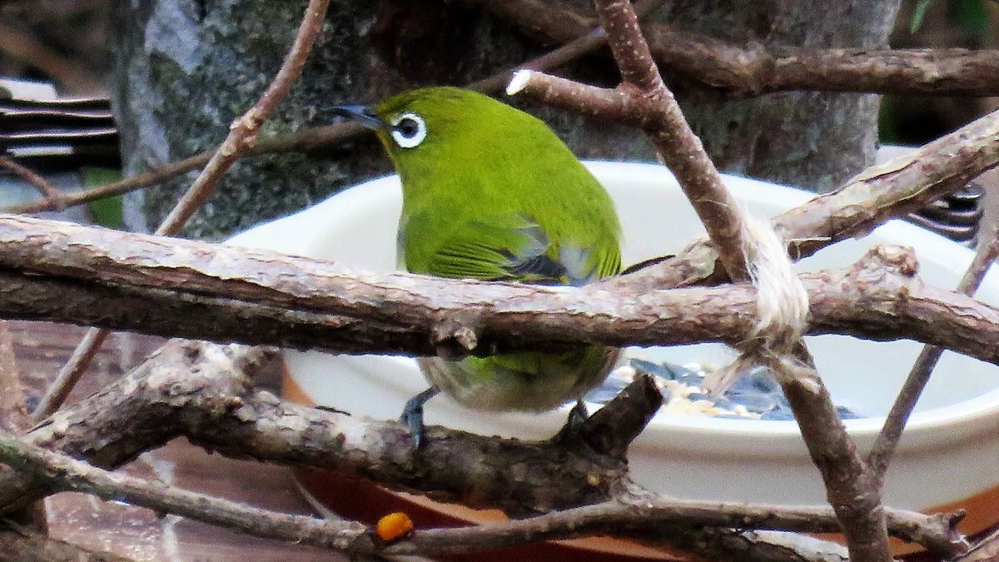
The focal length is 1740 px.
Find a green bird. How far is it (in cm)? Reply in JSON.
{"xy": [495, 234], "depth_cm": 35.6}
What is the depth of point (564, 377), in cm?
32.1
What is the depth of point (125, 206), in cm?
47.9
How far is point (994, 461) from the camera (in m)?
0.34
